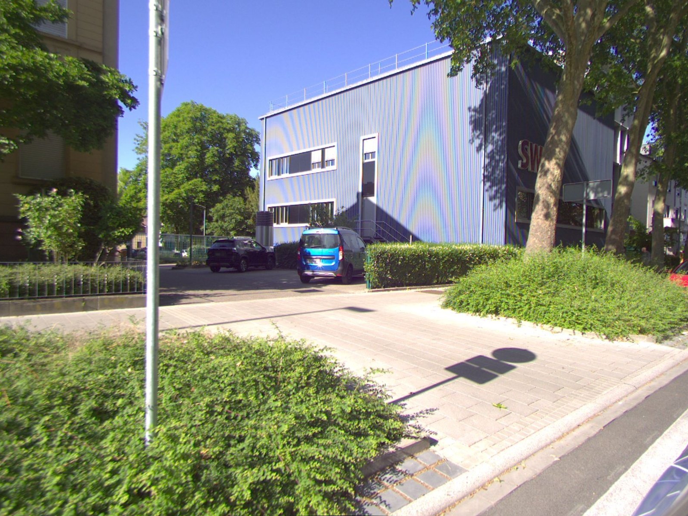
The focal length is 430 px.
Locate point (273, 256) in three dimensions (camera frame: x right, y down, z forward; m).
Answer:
(-3.79, -0.09, 22.92)

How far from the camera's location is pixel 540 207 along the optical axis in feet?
34.2

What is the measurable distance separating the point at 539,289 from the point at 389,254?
4670mm

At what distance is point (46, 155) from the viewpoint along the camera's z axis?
10.8 m

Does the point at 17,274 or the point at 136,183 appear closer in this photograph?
the point at 17,274

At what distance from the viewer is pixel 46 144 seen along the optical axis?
10.8 m

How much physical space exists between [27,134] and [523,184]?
22054mm

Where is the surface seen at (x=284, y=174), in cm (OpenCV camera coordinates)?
(-499, -670, 3550)

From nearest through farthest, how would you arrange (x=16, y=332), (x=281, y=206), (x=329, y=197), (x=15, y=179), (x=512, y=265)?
(x=16, y=332) → (x=512, y=265) → (x=15, y=179) → (x=329, y=197) → (x=281, y=206)

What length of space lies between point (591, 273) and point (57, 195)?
35.4 feet

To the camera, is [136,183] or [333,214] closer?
[333,214]

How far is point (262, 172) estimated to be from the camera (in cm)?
3775

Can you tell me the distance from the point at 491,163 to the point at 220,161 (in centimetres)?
3356

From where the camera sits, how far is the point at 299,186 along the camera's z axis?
34108 millimetres

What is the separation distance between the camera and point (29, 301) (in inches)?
270

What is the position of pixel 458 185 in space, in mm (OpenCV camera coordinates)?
(6540, -4005, 24440)

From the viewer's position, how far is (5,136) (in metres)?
8.96

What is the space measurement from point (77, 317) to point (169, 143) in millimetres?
5579

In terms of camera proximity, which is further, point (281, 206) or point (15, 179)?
point (281, 206)

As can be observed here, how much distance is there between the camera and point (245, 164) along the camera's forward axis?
160ft

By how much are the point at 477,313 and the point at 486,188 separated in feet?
52.1

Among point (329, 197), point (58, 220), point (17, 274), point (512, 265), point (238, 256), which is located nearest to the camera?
point (17, 274)

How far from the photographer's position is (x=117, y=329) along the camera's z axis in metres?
6.06
